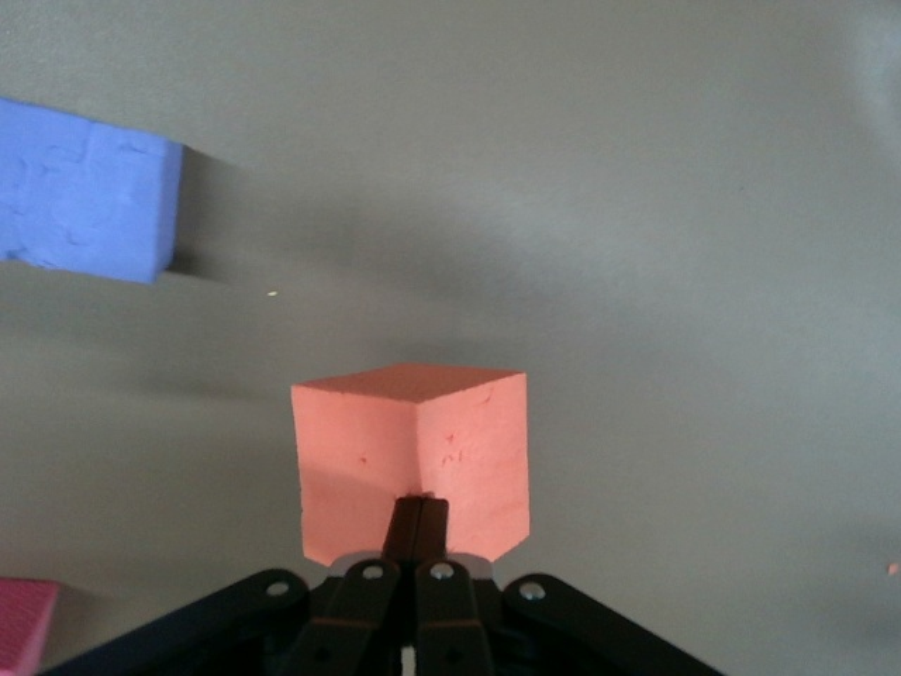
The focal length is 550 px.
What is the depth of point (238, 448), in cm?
31.7
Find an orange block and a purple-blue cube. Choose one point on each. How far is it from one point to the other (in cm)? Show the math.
Orange block: pixel (399, 430), depth ≈ 16.2 cm
Purple-blue cube: pixel (89, 189), depth ≈ 20.7 cm
Difference across the image ≈ 14.9 cm
Depth difference = 20.7 - 16.2 = 4.5 cm
Total distance = √(difference across the image² + depth difference²) = √(14.9² + 4.5²) = 15.6 cm
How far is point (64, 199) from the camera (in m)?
0.20
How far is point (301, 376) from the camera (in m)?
0.32
